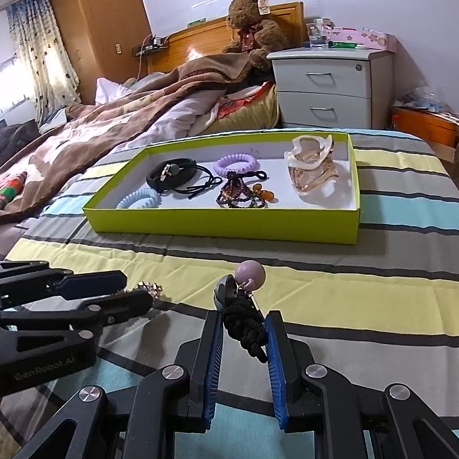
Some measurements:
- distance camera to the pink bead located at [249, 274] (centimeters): 13
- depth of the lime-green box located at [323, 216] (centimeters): 19
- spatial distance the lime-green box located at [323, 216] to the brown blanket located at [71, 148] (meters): 0.92
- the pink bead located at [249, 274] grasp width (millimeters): 14
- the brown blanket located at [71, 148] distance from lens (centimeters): 76
